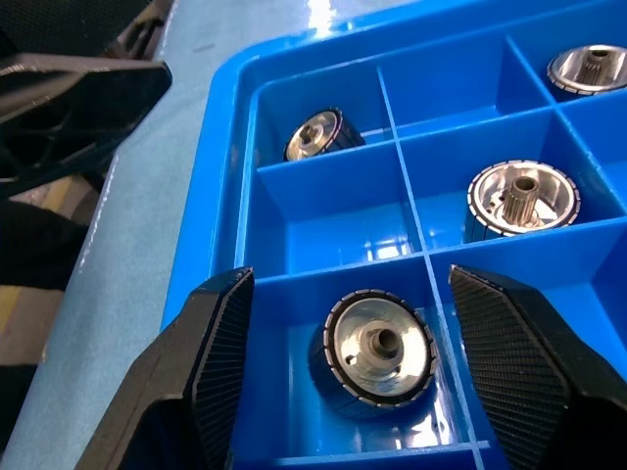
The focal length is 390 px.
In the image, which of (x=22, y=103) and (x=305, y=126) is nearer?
(x=22, y=103)

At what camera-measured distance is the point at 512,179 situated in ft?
0.436

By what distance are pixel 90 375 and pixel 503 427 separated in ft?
0.524

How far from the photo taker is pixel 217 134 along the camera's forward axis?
15.2 cm

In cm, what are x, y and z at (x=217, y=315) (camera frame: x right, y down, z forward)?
(-1.7, 1.6, 7.6)

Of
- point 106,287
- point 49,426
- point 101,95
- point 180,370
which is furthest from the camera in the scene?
point 106,287

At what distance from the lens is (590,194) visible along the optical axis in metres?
0.122

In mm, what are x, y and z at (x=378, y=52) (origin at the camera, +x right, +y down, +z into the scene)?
(30, -78, 165)

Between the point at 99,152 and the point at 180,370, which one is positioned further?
the point at 99,152

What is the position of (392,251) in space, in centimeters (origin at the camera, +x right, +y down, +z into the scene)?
(3.4, 0.6, 15.6)

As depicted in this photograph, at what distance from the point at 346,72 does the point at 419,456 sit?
148mm

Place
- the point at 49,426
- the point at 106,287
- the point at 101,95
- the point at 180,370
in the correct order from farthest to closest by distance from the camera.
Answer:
the point at 106,287
the point at 49,426
the point at 101,95
the point at 180,370

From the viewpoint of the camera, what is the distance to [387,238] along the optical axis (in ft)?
0.523

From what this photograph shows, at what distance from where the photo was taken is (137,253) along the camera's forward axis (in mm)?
199

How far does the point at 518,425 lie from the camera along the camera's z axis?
72 millimetres

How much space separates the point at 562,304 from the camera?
129mm

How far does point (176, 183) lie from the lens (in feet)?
0.733

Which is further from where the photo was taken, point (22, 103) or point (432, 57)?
point (432, 57)

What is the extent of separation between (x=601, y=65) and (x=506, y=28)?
38mm

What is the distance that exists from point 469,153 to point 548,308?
8.6 cm

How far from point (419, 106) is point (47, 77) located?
0.490 feet

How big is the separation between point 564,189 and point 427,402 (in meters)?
0.082

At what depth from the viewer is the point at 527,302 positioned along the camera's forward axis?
7.6 cm
